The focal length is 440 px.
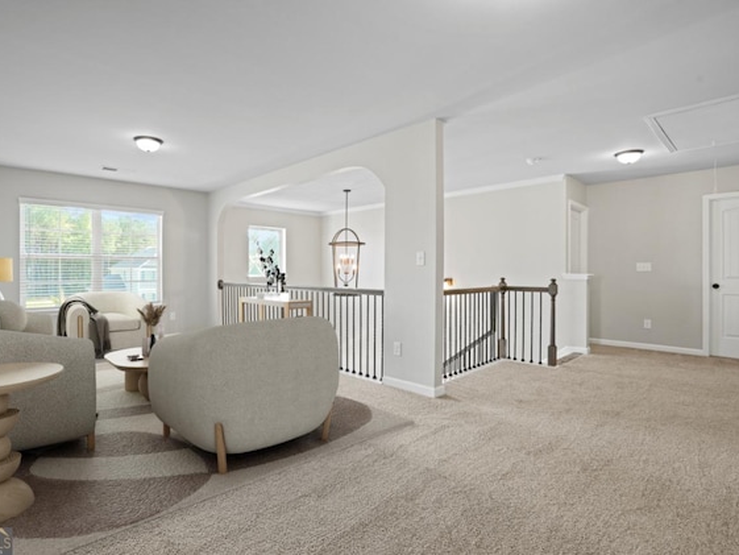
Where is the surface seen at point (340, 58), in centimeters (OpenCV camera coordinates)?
(-18, -133, 264)

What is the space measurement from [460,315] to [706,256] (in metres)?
3.28

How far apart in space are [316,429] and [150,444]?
1.01m

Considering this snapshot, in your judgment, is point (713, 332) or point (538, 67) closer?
point (538, 67)

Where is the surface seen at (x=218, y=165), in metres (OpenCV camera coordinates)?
(-1.87, -1.38, 5.27)

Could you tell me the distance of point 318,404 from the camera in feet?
8.49

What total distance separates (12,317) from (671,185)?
24.1 feet

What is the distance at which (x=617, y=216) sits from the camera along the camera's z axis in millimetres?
6313

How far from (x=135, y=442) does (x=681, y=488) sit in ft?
9.79

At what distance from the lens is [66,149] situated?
449 cm

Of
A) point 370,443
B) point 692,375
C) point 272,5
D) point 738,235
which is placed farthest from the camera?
point 738,235

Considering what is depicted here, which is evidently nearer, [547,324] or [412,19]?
[412,19]

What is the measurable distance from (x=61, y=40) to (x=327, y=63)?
4.89 feet

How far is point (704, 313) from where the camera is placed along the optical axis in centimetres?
565

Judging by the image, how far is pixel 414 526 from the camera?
5.94 ft

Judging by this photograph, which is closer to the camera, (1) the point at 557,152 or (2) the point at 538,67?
(2) the point at 538,67

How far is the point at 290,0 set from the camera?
2.05 m

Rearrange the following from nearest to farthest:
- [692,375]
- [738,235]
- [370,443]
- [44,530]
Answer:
1. [44,530]
2. [370,443]
3. [692,375]
4. [738,235]

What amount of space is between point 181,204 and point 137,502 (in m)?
5.65

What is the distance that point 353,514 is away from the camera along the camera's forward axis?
6.19 feet

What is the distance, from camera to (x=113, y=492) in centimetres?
199

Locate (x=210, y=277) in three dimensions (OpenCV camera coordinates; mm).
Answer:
(-2620, 0, 7032)

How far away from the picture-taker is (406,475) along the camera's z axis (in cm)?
226
